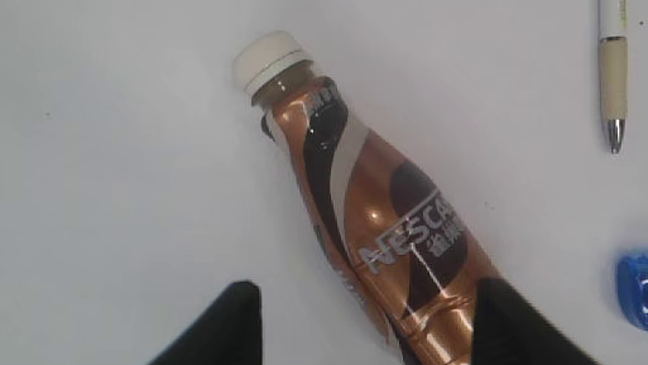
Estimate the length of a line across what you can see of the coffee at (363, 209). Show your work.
Real size: about 5.3 cm
Edges: (319, 241), (421, 169)
Size in pixels = sqrt((421 - 319)^2 + (241 - 169)^2) = 125 px
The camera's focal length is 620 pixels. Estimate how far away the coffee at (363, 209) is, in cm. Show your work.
Distance from the camera = focal length * real size / size in pixels = 620 * 5.3 / 125 = 26.3 cm
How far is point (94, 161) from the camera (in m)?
0.295
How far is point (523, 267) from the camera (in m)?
0.303
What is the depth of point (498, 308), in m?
0.104
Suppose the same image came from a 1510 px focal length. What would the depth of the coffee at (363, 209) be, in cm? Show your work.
Distance from the camera = focal length * real size / size in pixels = 1510 * 5.3 / 125 = 64.0 cm
